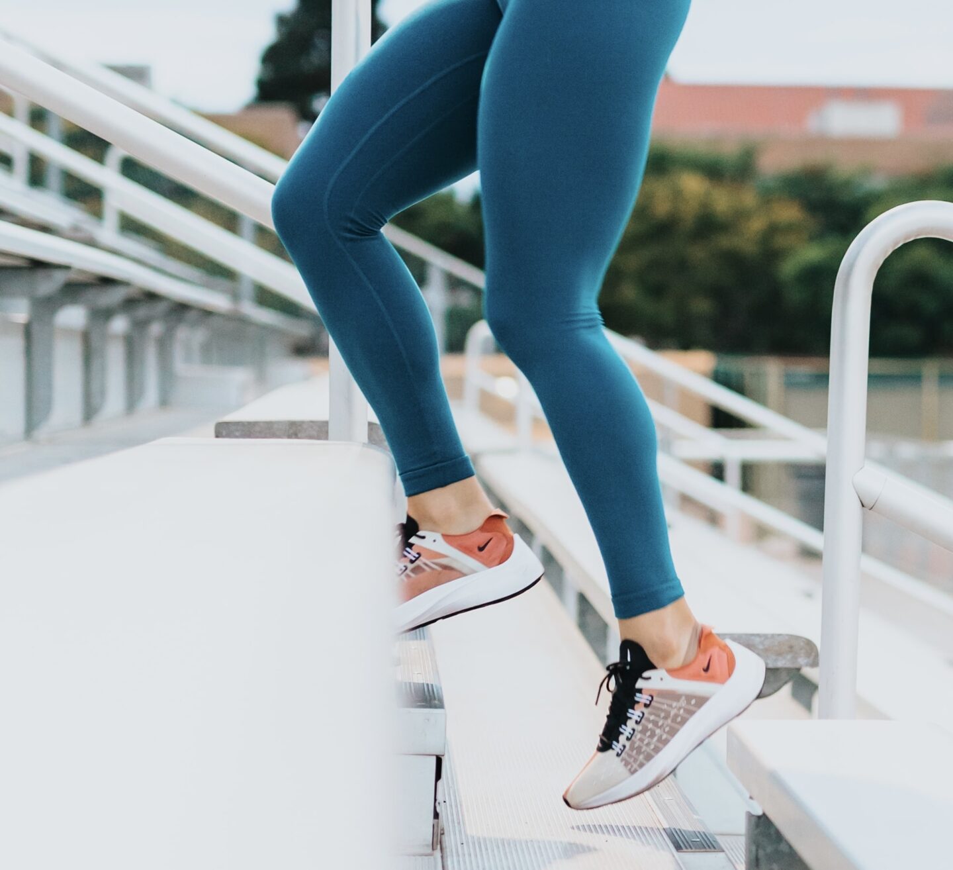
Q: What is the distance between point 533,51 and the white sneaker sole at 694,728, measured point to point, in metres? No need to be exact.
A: Somewhere around 0.7 m.
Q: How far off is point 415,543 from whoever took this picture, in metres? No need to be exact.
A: It's 1.8 m away.
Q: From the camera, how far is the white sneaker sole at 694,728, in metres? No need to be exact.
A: Approximately 1.6 m.
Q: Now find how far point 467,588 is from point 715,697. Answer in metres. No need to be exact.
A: About 0.3 m apart.
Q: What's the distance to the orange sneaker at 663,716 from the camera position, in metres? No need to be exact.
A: That's 1.6 m.
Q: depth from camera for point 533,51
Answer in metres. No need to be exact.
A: Depth: 1.6 m.
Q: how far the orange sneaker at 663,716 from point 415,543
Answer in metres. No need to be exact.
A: Roughly 0.3 m.
